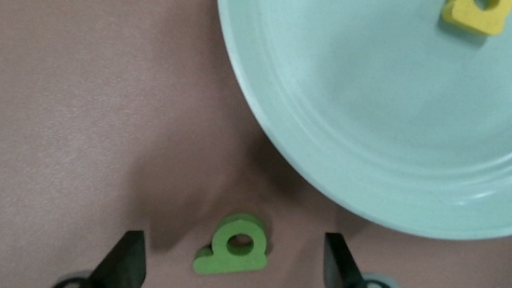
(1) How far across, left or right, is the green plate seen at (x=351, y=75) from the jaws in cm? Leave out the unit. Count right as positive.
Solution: 4.8
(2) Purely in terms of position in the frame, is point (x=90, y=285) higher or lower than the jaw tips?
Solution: lower
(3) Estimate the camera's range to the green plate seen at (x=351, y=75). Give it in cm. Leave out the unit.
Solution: 15.0
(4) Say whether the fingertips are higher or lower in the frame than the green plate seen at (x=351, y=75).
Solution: lower
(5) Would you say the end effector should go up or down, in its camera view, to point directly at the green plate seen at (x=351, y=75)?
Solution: up
